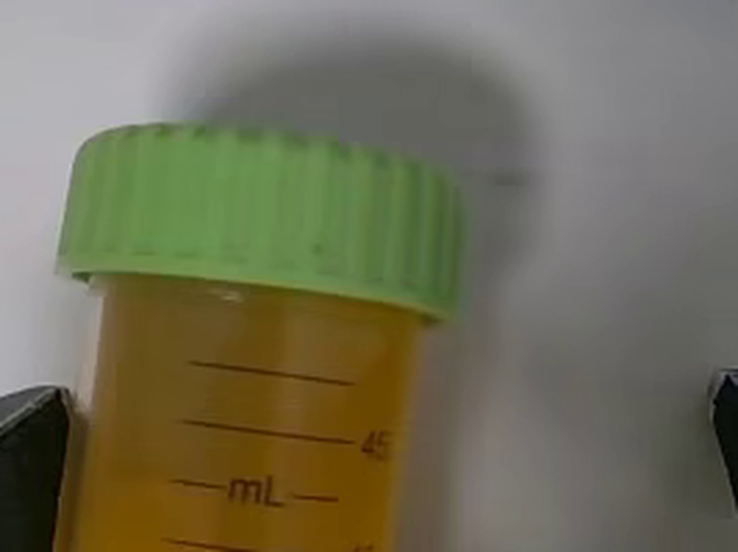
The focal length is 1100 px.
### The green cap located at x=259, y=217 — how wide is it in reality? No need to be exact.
13 millimetres

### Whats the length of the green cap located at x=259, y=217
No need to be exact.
36 millimetres

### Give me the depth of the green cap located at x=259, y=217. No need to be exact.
90 millimetres

